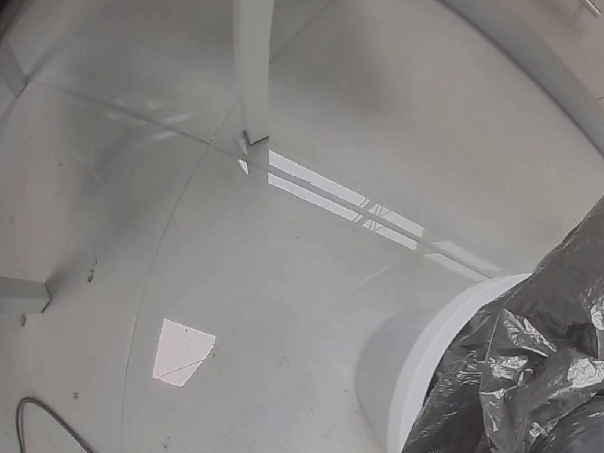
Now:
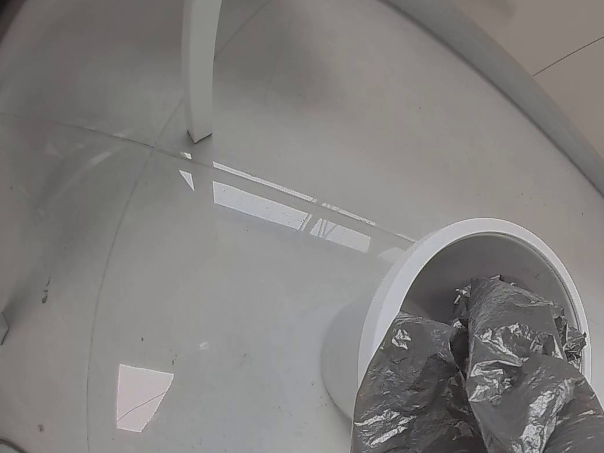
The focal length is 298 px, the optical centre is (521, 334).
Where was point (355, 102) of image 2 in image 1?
[416, 113]
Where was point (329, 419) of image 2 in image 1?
[357, 426]
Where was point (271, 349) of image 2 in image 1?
[310, 353]
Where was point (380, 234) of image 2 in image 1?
[428, 251]
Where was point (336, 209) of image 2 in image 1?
[387, 222]
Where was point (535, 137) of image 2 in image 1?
[595, 159]
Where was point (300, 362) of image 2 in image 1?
[336, 369]
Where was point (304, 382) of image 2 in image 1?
[338, 388]
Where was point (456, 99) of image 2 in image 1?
[518, 116]
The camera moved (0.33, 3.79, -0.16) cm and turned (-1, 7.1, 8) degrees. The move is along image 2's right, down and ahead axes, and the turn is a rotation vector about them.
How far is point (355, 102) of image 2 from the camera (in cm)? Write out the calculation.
In image 1: (416, 113)
Lens distortion: too large to triangulate
Depth ≈ 33.9 cm
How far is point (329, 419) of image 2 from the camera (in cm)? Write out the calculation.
In image 1: (357, 426)
Lens distortion: too large to triangulate
Depth ≈ 32.5 cm
